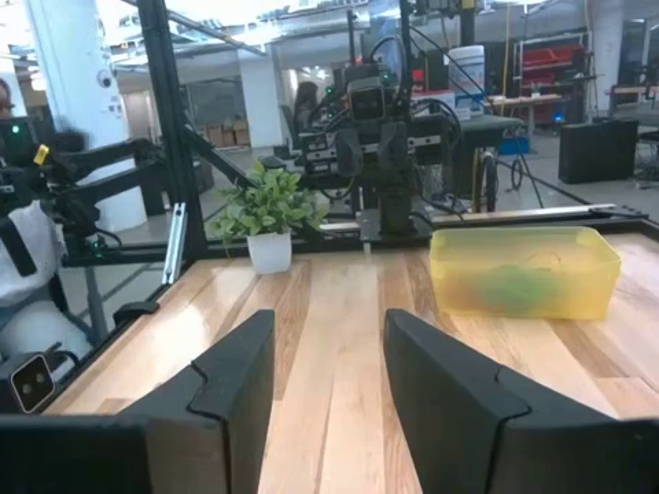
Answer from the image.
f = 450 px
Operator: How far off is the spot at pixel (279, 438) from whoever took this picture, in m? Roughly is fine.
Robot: 0.35 meters.
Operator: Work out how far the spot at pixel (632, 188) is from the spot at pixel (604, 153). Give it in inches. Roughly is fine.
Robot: 15 inches.
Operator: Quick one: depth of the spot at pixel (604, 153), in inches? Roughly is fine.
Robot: 163 inches.
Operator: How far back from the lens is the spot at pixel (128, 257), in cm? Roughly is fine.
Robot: 82 centimeters.
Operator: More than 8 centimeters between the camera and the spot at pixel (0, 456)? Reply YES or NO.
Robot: NO.
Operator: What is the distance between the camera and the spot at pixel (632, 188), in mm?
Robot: 4014 millimeters.
